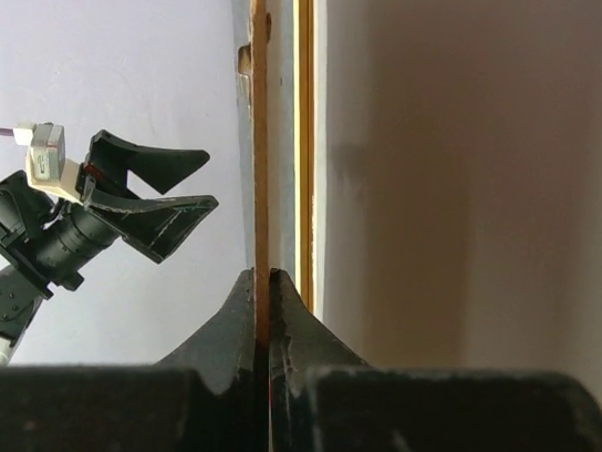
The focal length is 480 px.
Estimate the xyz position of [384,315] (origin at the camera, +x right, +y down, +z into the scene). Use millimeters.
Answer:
(55, 59, 320)

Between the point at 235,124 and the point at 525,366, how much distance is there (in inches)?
30.26

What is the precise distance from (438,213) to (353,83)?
13.7 cm

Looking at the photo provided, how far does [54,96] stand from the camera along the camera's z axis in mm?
803

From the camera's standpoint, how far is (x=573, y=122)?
0.171 meters

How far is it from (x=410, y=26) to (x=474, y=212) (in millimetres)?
114

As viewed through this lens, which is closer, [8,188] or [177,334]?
[8,188]

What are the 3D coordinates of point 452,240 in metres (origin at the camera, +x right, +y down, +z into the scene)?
(0.075, 0.007, 0.243)

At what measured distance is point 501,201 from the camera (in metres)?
0.207

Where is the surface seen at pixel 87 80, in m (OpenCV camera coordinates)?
(-0.376, -0.256, 0.817)

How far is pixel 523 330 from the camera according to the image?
0.199 m

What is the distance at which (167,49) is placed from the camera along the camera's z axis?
2.790 ft

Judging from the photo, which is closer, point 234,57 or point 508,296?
point 508,296

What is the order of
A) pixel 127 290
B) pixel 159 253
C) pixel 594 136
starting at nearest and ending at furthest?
1. pixel 594 136
2. pixel 159 253
3. pixel 127 290

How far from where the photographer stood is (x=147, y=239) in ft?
1.496

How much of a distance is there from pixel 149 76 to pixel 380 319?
2.290 ft

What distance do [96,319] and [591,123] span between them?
2.821 feet

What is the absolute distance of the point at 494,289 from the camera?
216 mm

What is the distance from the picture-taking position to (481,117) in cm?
21.6

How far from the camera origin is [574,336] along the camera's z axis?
0.571 feet

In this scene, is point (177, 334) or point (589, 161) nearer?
point (589, 161)

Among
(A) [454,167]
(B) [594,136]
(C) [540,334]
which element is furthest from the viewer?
(A) [454,167]

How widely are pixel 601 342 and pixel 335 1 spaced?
0.299 meters
